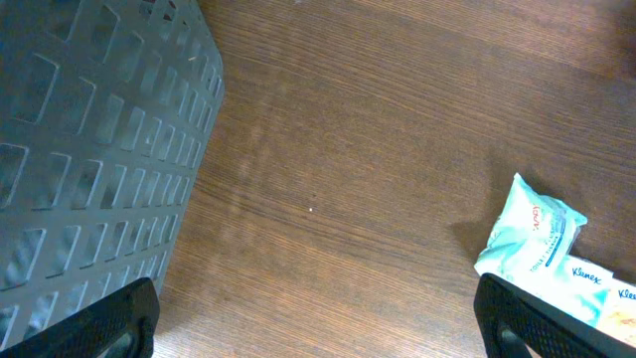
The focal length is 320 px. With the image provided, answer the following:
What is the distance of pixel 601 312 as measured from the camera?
31.7cm

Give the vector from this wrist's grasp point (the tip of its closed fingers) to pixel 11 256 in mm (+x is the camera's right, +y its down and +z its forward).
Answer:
(-135, 0, 45)

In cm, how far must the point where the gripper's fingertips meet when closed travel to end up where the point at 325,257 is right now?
25.7

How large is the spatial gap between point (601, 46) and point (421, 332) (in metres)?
0.37

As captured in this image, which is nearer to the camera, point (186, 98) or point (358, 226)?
point (186, 98)

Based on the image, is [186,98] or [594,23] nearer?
[186,98]

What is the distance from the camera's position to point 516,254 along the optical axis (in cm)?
31.7

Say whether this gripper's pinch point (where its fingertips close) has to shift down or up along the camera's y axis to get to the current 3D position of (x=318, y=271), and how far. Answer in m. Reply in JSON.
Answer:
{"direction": "down", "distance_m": 0.065}

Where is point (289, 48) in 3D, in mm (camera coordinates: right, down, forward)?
(-35, -154, 375)

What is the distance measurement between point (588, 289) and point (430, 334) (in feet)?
0.50

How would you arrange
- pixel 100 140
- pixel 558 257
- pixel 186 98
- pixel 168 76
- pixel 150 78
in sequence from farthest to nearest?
pixel 558 257 > pixel 186 98 > pixel 168 76 > pixel 150 78 > pixel 100 140

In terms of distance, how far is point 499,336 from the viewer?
3.29 inches

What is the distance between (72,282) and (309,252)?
8.30 inches

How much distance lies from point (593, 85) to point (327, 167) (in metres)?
0.31

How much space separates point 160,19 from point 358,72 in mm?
219

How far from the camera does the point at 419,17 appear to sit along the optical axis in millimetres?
371

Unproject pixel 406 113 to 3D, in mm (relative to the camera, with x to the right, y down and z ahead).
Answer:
(97, -74, 360)

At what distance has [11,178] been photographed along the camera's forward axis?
5.11 inches

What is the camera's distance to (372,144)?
1.174 feet

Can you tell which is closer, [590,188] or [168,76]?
[168,76]

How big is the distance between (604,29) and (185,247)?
20.70 inches

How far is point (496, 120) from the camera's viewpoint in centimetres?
35.3

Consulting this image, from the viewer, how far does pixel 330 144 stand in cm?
36.0

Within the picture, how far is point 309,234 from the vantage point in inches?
13.83

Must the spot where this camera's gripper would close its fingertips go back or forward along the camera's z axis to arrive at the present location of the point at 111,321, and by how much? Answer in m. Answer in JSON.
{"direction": "back", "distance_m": 0.021}

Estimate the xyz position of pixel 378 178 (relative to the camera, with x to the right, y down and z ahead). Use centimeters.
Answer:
(6.4, -0.2, 35.4)

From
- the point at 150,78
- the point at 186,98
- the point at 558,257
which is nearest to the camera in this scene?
the point at 150,78
